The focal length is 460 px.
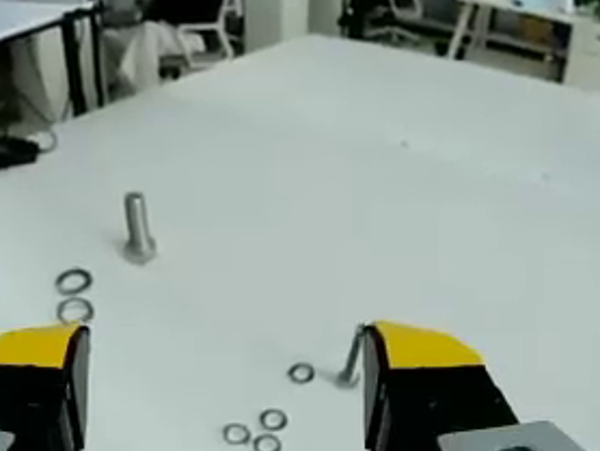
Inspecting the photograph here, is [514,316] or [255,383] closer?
[255,383]

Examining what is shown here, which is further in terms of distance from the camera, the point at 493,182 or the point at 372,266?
the point at 493,182

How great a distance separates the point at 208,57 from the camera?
7.764 feet

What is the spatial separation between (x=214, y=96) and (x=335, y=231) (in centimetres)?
44.9

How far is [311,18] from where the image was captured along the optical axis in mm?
3915

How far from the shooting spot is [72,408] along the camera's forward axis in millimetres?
81

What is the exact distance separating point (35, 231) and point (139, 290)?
0.154 meters

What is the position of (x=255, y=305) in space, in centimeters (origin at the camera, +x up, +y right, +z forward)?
(-6.9, -3.6, 38.7)

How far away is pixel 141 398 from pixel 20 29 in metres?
0.599

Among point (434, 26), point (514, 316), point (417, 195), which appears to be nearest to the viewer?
point (514, 316)

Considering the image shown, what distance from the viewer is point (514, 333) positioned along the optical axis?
0.365 m

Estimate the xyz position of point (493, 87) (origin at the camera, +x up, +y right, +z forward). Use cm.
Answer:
(28.7, 45.4, 94.8)

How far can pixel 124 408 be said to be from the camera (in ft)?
0.936

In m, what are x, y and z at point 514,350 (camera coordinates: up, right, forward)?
(-0.113, 0.184, 0.350)

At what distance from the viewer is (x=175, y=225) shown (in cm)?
46.9

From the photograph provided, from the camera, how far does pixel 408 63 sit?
1065 mm

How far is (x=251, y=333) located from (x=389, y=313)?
0.118 meters

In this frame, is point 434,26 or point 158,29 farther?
point 434,26

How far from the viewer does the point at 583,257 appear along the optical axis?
0.447 m

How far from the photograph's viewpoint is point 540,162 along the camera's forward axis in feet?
2.092

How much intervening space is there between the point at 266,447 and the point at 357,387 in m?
0.081

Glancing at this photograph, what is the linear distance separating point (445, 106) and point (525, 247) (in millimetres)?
425

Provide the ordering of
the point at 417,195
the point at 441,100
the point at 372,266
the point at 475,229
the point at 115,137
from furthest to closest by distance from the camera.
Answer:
the point at 441,100
the point at 115,137
the point at 417,195
the point at 475,229
the point at 372,266
